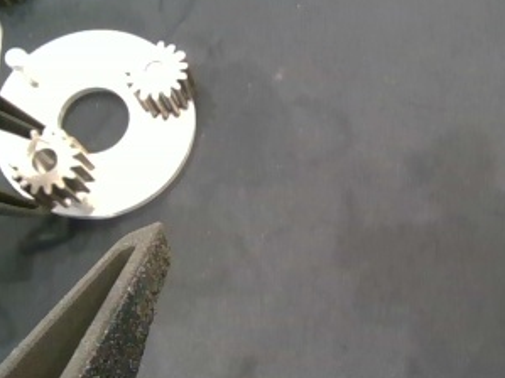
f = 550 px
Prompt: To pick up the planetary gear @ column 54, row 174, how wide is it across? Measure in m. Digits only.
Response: 0.044

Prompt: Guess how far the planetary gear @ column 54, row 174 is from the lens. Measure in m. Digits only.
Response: 0.349

